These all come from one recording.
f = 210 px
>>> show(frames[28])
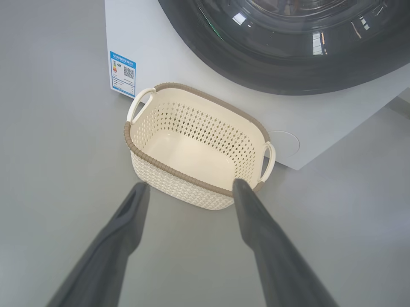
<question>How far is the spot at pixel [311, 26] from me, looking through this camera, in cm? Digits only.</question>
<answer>33.2</answer>
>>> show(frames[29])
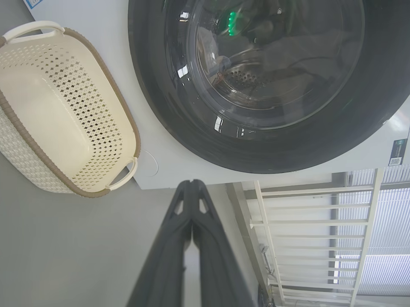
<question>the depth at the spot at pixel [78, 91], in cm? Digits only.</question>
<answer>43.7</answer>
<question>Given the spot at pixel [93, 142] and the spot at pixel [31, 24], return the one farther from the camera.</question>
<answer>spot at pixel [93, 142]</answer>
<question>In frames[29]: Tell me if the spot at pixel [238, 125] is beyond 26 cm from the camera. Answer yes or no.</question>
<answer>Yes</answer>
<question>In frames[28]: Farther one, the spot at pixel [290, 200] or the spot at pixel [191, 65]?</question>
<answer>spot at pixel [290, 200]</answer>
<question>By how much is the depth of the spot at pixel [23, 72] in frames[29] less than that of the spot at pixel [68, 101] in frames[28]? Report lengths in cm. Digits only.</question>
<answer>12.7</answer>
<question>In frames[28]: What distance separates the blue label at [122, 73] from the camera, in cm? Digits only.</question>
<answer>48.2</answer>
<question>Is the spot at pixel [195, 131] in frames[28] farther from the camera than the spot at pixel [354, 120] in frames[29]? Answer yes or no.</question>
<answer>Yes</answer>
